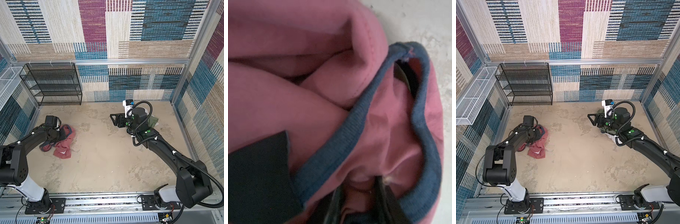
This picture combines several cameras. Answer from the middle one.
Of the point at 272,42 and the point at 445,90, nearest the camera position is the point at 272,42.
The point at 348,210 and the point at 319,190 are 1.0 in apart.
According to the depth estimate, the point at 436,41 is 5.2 in from the camera.
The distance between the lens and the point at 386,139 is 3.0 in.
